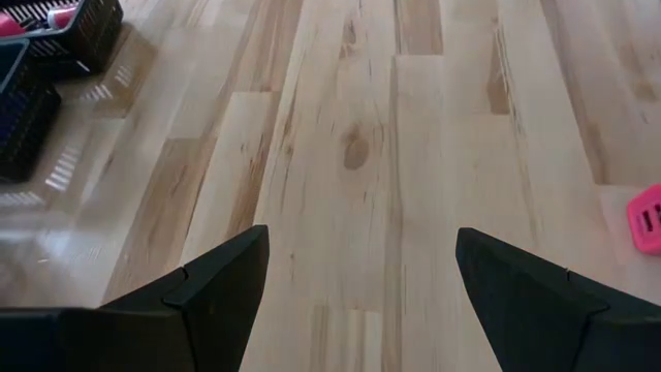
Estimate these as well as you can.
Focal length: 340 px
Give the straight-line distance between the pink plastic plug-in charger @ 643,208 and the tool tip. Estimated at 7.3 in.
